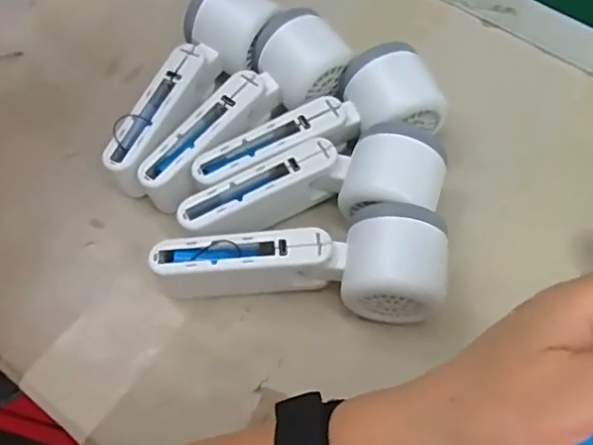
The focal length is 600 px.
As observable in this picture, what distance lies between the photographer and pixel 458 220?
1.298 feet

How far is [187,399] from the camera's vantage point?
1.131ft

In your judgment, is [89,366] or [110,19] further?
[110,19]

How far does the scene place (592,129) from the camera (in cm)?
41.4

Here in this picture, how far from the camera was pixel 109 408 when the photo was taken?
34.5cm

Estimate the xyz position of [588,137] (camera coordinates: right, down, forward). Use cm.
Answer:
(20.0, -5.8, 41.3)

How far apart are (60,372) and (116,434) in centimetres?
5.2

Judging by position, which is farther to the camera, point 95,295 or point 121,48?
point 121,48

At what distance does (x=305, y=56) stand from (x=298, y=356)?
7.49 inches

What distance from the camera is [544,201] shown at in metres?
0.399

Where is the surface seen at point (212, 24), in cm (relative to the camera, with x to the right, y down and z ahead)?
(-5.7, -13.5, 41.3)

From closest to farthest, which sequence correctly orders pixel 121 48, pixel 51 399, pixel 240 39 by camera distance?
pixel 51 399 < pixel 240 39 < pixel 121 48

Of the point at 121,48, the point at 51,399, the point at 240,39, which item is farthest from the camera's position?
the point at 121,48

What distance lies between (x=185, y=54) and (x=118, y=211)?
11.4cm

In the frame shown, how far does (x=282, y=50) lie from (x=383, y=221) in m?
0.140

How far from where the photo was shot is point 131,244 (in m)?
0.394

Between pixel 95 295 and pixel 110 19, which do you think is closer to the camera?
pixel 95 295

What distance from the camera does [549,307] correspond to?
226 mm

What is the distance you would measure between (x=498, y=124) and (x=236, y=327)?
23.0 cm

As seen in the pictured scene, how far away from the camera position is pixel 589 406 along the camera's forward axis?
0.204 metres

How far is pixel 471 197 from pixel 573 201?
6.6 centimetres

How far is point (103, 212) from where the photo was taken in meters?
0.400

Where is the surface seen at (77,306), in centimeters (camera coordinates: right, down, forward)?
(-13.5, 5.2, 37.4)
